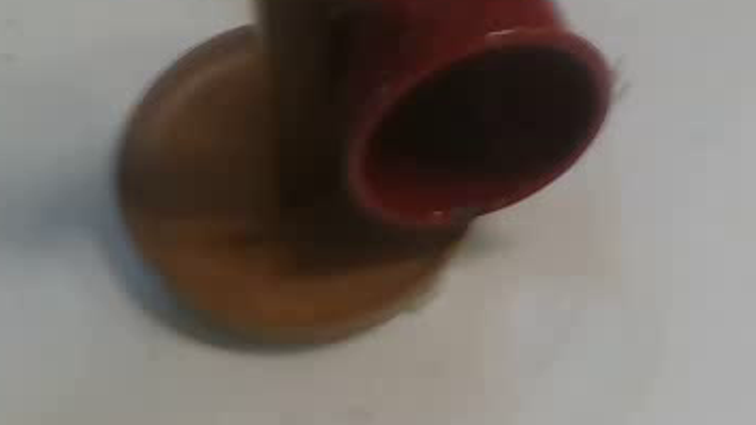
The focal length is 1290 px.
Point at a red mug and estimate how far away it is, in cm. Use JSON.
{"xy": [475, 97], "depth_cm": 51.0}
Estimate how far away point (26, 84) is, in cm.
56.1
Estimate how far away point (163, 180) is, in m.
0.519
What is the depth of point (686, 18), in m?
0.586
